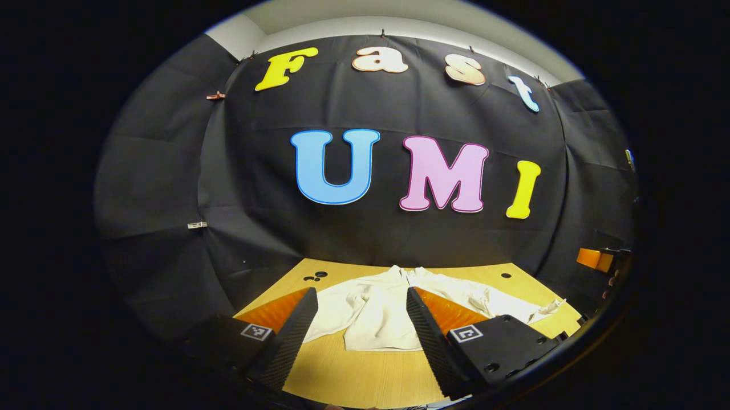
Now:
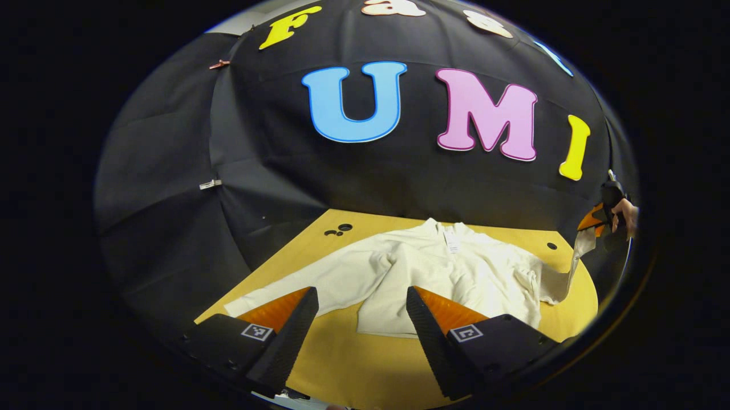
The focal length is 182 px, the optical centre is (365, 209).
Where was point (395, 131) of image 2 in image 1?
[365, 195]
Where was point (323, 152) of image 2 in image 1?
[302, 208]
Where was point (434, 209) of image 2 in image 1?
[398, 258]
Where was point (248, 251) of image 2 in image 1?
[230, 289]
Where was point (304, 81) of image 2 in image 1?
[293, 140]
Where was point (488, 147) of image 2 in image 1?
[441, 205]
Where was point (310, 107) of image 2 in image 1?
[296, 168]
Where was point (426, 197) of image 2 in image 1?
[390, 248]
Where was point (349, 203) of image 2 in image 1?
[324, 253]
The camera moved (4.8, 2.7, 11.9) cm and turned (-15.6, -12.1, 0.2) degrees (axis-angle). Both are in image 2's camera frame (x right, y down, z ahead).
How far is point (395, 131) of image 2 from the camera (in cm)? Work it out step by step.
Same point in image 1: (365, 195)
Lens distortion: too large to triangulate
Estimated depth ≈ 49.0 cm
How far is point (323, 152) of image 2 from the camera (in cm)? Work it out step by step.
Same point in image 1: (302, 208)
Lens distortion: too large to triangulate
Estimated depth ≈ 59.9 cm
